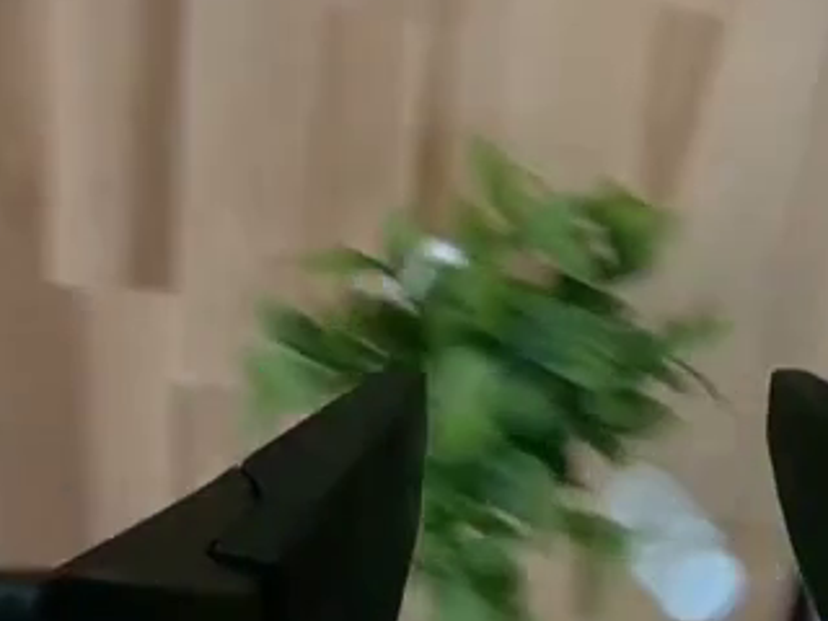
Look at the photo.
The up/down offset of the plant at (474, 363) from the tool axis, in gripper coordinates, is 45 mm down.
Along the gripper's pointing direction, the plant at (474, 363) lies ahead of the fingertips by 104 mm.
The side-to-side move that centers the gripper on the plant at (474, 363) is 26 mm left.
